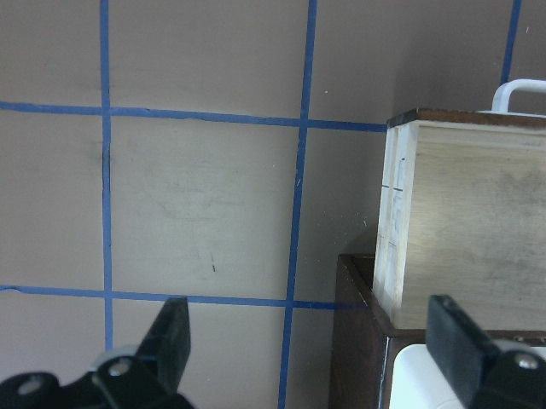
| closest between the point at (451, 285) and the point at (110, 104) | the point at (451, 285) |
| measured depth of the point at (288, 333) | 0.537 m |
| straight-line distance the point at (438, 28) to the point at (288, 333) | 0.426 m |
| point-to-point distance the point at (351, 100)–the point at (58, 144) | 0.361 m |
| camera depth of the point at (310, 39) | 0.469 m |
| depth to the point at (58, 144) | 0.484 m |
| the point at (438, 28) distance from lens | 0.470 m |
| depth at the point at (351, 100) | 0.483 m |
